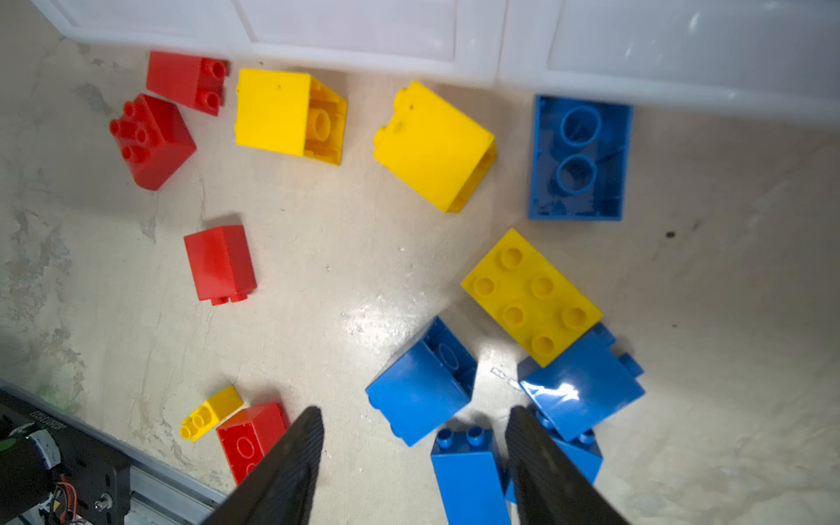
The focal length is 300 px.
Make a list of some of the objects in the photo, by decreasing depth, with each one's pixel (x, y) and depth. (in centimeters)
yellow toy brick: [219, 406], 19.3 cm
red toy brick: [245, 439], 17.9 cm
red toy brick: [219, 257], 17.6 cm
red toy brick: [151, 134], 17.1 cm
red toy brick: [194, 82], 16.5 cm
blue toy brick: [471, 479], 14.8 cm
yellow toy brick: [290, 113], 13.1 cm
blue toy brick: [583, 451], 13.0 cm
blue toy brick: [433, 379], 12.6 cm
blue toy brick: [586, 384], 12.5 cm
yellow toy brick: [538, 306], 12.3 cm
yellow toy brick: [438, 151], 11.4 cm
blue toy brick: [581, 147], 11.0 cm
white plastic bin: [458, 41], 10.0 cm

